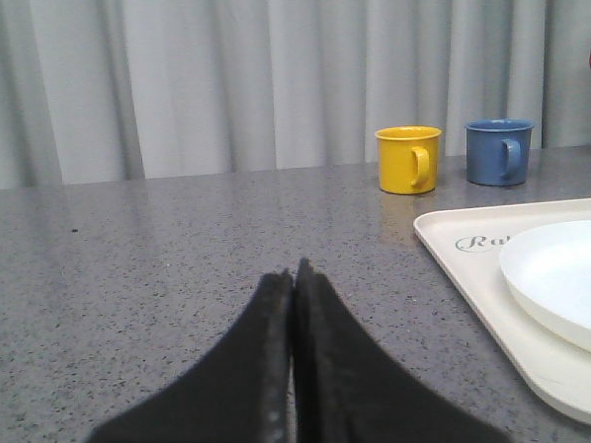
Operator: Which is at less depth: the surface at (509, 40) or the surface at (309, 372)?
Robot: the surface at (309, 372)
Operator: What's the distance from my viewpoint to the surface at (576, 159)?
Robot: 66 centimetres
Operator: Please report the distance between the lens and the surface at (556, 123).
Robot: 72 centimetres
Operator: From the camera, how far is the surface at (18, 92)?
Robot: 67 centimetres
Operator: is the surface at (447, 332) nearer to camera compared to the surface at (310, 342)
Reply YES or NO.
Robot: NO
